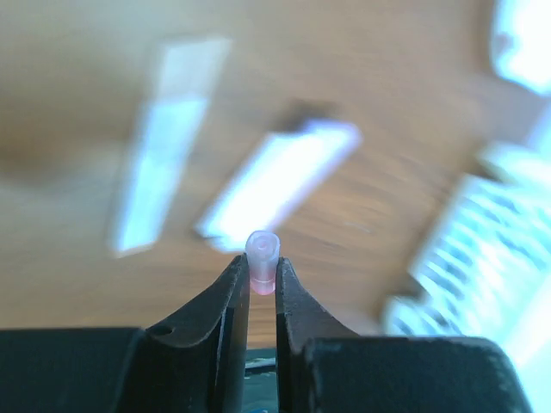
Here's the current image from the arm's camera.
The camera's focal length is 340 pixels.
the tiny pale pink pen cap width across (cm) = 1.1
